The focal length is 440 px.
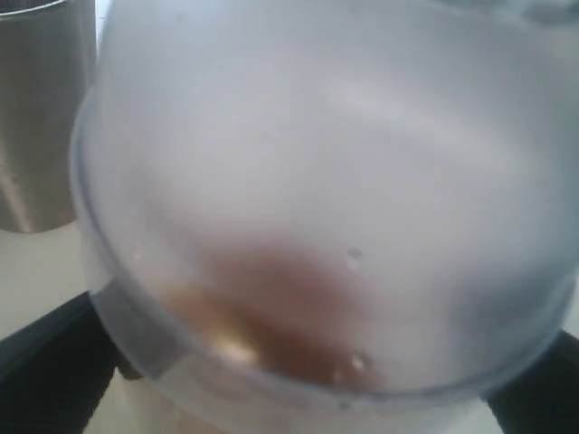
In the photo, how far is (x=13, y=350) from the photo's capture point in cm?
8.3

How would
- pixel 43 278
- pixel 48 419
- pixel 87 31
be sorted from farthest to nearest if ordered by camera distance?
pixel 43 278
pixel 87 31
pixel 48 419

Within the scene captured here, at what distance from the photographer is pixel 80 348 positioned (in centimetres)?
9.9

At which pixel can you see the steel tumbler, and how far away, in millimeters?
(40, 117), 171 millimeters

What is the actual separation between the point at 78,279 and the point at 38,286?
0.016 m

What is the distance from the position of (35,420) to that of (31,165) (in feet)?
0.430

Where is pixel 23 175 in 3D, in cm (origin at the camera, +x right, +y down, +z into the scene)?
(-11.1, -0.9, 18.9)

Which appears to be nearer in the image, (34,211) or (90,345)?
(90,345)

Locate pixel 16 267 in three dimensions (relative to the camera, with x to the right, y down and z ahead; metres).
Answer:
(-0.124, 0.032, 0.205)

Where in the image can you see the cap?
[334,163]

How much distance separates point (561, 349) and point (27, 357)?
0.329ft

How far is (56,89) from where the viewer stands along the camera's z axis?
0.168m

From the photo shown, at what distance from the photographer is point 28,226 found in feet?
0.708

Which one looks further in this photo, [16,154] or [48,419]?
[16,154]

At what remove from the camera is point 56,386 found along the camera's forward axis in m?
0.091

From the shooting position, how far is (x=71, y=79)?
17.2 centimetres

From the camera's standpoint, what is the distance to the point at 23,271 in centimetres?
20.5

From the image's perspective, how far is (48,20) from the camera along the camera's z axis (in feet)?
0.479
